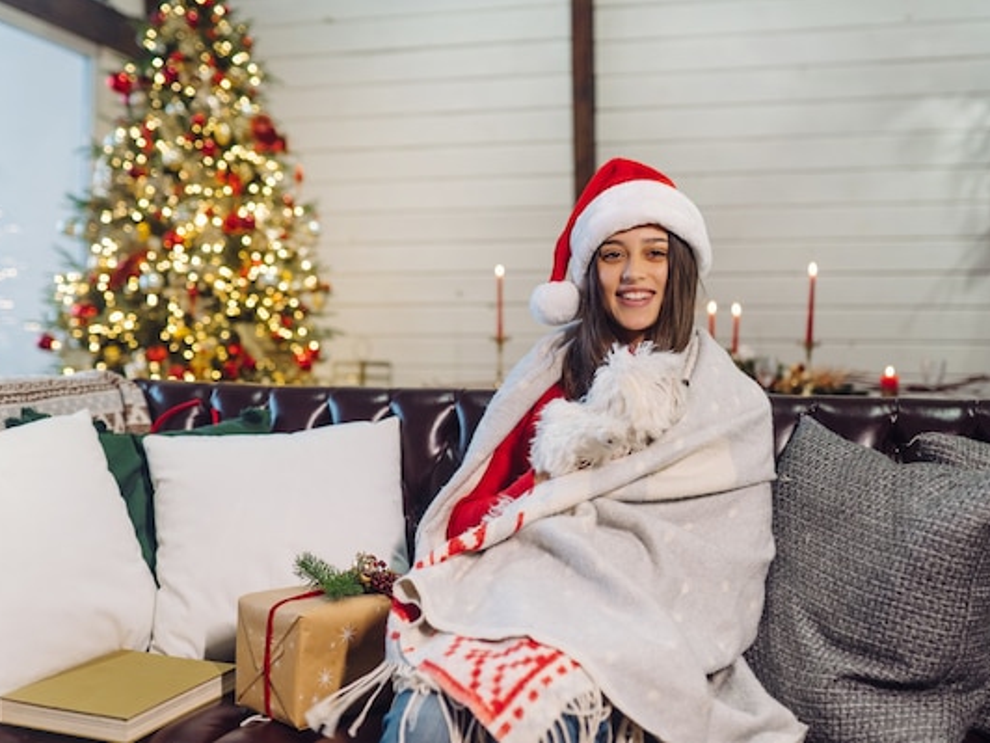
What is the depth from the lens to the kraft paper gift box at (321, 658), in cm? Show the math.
Edge pixels: (235, 657), (383, 657)
Actual span parallel to the image plane ≈ 22.6 cm
Apparent span = 383 − 235 = 148 px
Focal length ≈ 950 px
Depth = focal length × actual span ÷ apparent span = 950 × 22.6 ÷ 148 = 145.1 cm
